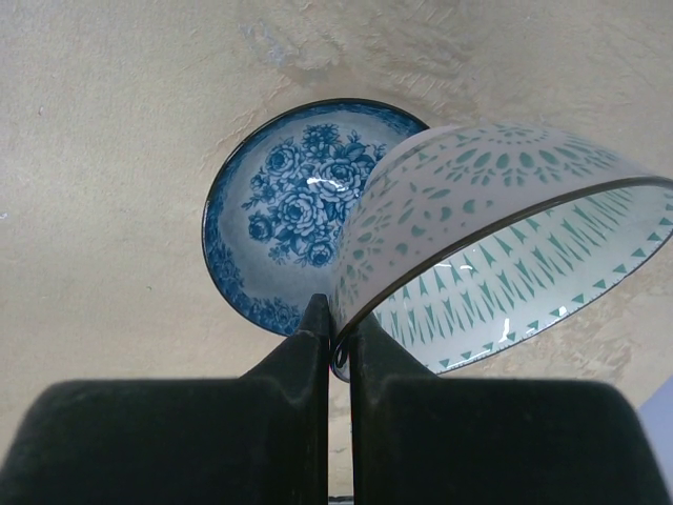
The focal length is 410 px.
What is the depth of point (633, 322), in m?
0.37
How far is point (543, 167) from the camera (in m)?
0.10
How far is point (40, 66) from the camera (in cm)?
17.1
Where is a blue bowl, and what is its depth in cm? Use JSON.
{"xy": [284, 194], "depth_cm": 19.7}
